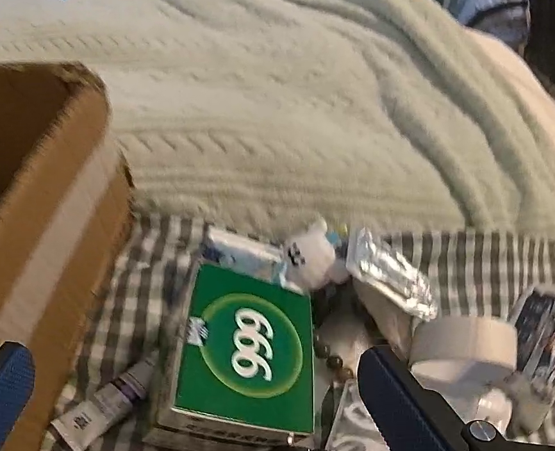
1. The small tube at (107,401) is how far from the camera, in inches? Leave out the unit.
8.8
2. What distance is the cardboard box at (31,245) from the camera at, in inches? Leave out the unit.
6.3
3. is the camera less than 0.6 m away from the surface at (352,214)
yes
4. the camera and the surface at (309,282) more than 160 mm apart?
yes
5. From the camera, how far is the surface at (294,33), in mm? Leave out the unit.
492
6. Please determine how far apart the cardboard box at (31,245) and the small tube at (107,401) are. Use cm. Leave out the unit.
12.6
